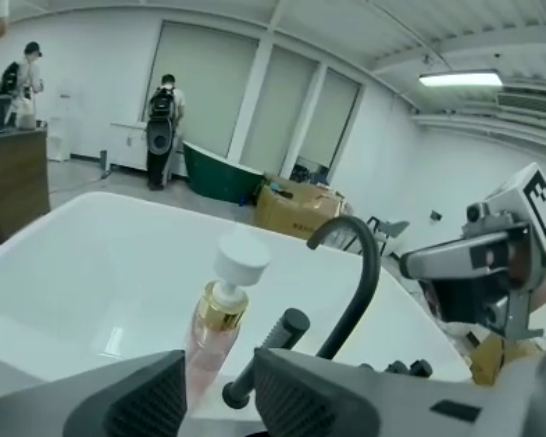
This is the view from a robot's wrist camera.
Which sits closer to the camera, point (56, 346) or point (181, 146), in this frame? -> point (56, 346)
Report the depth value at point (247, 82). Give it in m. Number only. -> 3.10
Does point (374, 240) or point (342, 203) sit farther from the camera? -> point (342, 203)
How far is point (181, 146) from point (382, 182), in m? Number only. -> 3.63
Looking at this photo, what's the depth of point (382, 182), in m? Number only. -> 3.99
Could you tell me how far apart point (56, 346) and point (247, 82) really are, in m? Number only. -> 3.76
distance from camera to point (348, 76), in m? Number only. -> 3.26
